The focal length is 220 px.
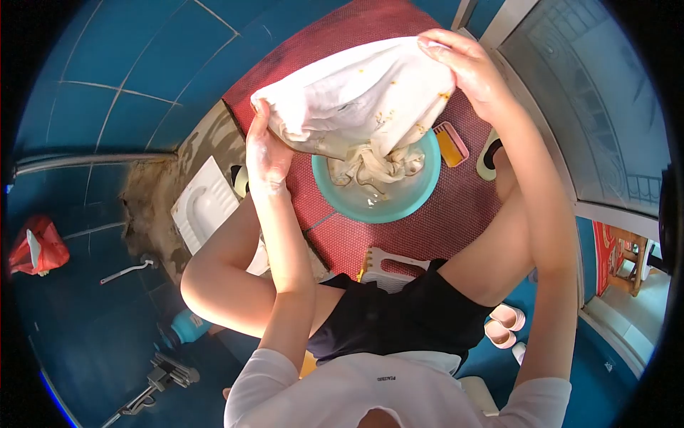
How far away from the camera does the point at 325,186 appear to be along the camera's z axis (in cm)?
57.6

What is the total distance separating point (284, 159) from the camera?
285mm

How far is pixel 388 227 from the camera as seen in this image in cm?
69.6

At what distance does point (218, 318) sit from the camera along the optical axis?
290mm

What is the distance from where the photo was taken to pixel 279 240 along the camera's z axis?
32.5 centimetres

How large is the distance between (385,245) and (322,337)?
1.319 feet

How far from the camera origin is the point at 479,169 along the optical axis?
58.0 centimetres

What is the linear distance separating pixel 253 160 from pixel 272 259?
0.536 feet

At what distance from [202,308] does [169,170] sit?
849 millimetres

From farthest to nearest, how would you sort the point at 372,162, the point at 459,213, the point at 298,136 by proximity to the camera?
the point at 459,213, the point at 372,162, the point at 298,136

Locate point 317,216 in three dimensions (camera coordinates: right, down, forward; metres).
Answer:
(-0.083, -0.007, 0.737)

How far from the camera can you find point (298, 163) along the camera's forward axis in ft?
2.348

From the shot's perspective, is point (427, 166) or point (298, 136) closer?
point (298, 136)

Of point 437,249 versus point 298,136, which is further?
point 437,249

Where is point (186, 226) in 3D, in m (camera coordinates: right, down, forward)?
(-0.706, 0.032, 0.811)

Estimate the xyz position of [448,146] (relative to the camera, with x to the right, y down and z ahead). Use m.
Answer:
(0.324, -0.221, 0.584)

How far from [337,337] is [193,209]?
0.872 meters

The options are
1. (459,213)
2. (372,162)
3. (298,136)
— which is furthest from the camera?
(459,213)

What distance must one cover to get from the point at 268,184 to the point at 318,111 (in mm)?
119

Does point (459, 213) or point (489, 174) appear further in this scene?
point (459, 213)

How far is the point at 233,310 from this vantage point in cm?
29.6

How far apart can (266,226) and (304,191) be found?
419 millimetres

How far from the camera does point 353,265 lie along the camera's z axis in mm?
731
